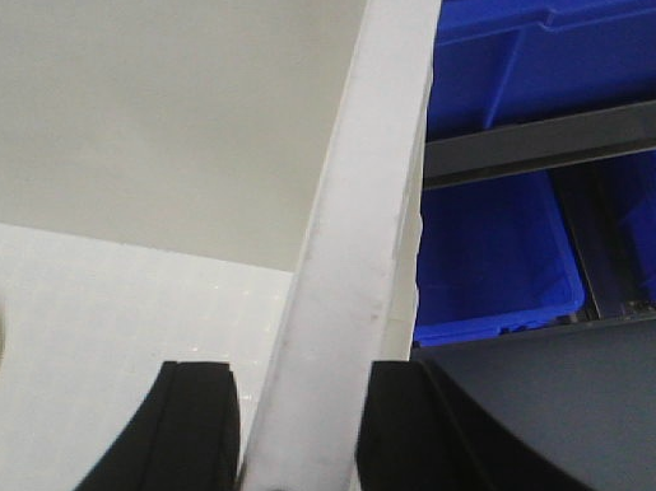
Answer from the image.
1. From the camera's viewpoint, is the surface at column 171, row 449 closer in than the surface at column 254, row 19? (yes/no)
Yes.
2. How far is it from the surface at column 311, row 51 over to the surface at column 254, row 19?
20 millimetres.
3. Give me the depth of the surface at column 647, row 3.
364 millimetres.
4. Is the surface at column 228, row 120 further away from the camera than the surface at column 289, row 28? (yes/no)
Yes.
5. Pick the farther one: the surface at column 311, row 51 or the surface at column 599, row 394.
The surface at column 599, row 394.
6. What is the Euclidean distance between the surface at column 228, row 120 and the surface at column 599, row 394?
1086 millimetres.
